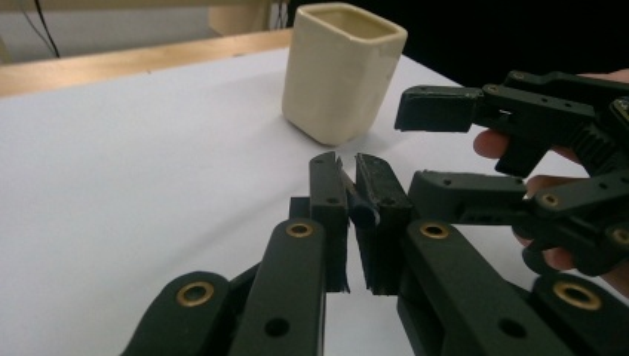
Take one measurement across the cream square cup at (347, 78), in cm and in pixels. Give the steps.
Physical span ≈ 9.7 cm
Edges: (288, 55), (384, 93)
Span in pixels = √((384 − 288)² + (93 − 55)²) = 103 px
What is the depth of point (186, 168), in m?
0.260
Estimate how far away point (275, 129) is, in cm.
32.3
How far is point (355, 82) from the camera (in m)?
0.265
